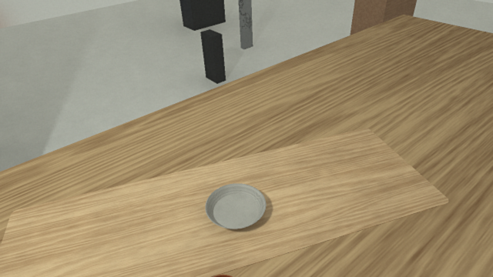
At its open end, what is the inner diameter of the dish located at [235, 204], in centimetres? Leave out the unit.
9
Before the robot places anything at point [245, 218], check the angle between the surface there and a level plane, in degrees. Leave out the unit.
0
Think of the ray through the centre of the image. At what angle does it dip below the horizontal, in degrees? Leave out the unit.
36
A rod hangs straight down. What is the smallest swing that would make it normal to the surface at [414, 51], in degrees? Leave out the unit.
0
